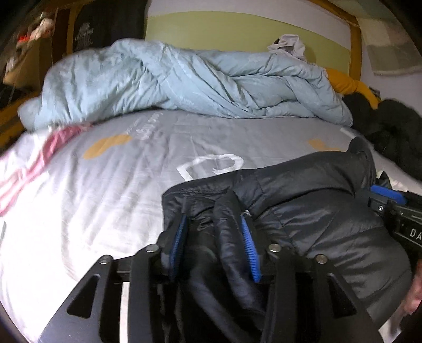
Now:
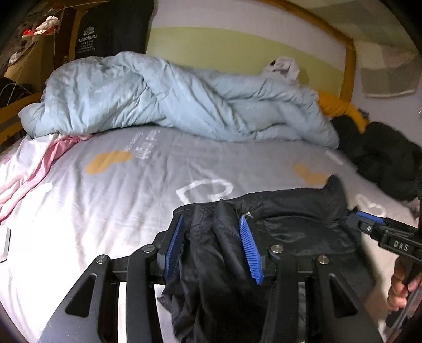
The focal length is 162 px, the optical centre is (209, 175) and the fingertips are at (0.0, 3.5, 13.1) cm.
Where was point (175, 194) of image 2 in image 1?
[176, 170]
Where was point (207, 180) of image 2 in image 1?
[214, 156]
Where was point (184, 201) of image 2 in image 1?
[186, 178]
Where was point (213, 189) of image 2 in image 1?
[220, 164]
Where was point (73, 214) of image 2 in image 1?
[64, 199]
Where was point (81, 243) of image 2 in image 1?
[66, 229]
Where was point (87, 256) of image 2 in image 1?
[71, 242]
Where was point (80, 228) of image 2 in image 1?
[68, 213]
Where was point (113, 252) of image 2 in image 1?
[99, 237]
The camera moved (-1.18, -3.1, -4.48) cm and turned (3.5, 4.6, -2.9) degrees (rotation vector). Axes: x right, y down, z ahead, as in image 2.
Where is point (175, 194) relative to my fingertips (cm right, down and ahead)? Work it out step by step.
Same point in image 1: (176, 170)
Lens distortion: small
With the camera's turn undone = (176, 170) rotated by (-3.5, -4.6, 2.9) degrees = (162, 178)
Parallax in y = 178 - 194 = -16 px
Pixels from centre = 178 - 175 = 3 px
Depth = (focal length * move down - pixels from centre * move ahead) / parallax = (162 * (-3.1) - 3 * (-4.48)) / (-16) = (-502.2 - (-13.44)) / (-16) = -488.76 / (-16) = 30.5 cm
Right of the camera ~ -6.6 cm
Down from the camera ~ 3.5 cm
Offset = (right, down, depth) - fingertips = (-6.6, 3.5, 30.5) - (0.0, 3.5, 13.1) = (-6.6, 0.0, 17.4) cm
Is that point where the fingertips would close? no
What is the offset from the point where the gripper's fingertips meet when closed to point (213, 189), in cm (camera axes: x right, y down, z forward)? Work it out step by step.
Same point in image 1: (220, 164)
Lens distortion: small
With the camera's turn undone = (220, 164) rotated by (-3.5, -4.6, 2.9) degrees = (207, 174)
Parallax in y = 174 - 189 = -15 px
Pixels from centre = 174 - 175 = -1 px
Depth = (focal length * move down - pixels from centre * move ahead) / parallax = (162 * (-3.1) - (-1) * (-4.48)) / (-15) = (-502.2 - 4.48) / (-15) = -506.68 / (-15) = 33.8 cm
Right of the camera = (x - centre x) * depth / focal length = (213 - 209) * 33.8 / 162 = 0.8 cm
Down from the camera = (y - centre y) * depth / focal length = (189 - 175) * 33.8 / 162 = 2.9 cm
Offset = (right, down, depth) - fingertips = (0.8, 2.9, 33.8) - (0.0, 3.5, 13.1) = (0.8, -0.6, 20.7) cm
Is that point where the fingertips would close? no
